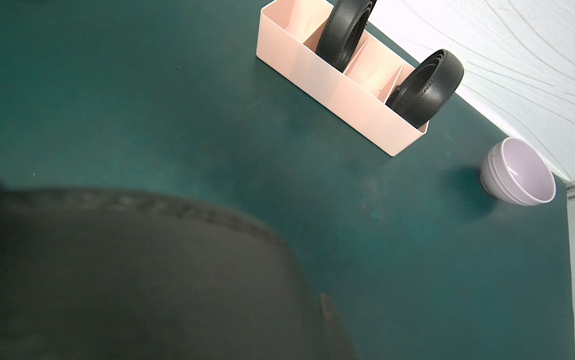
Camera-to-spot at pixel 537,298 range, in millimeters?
378mm.

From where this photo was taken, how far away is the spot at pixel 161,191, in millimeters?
274mm.

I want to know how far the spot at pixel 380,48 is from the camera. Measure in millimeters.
395mm.

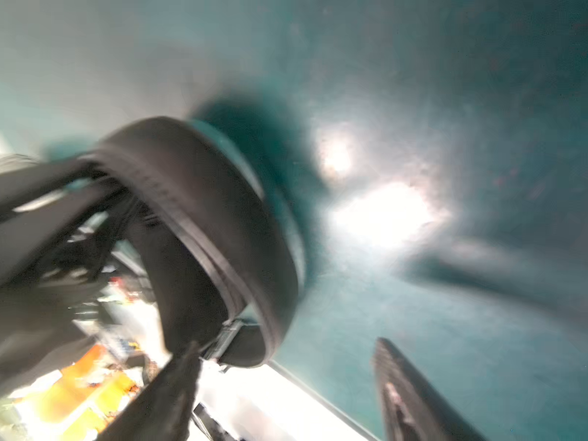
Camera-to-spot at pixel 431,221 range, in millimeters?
98mm.

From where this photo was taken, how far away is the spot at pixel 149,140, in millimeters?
88mm.

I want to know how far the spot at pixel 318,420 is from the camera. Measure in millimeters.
237mm.

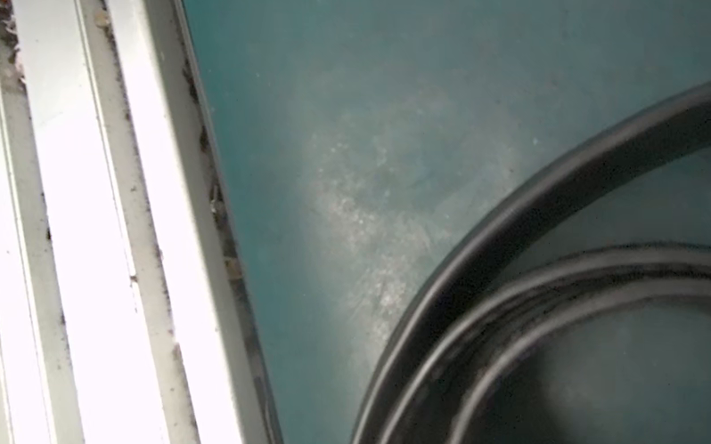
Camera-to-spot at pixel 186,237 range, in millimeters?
154mm.

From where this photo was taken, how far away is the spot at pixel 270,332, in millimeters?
148mm.

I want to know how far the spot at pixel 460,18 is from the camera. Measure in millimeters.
141mm.

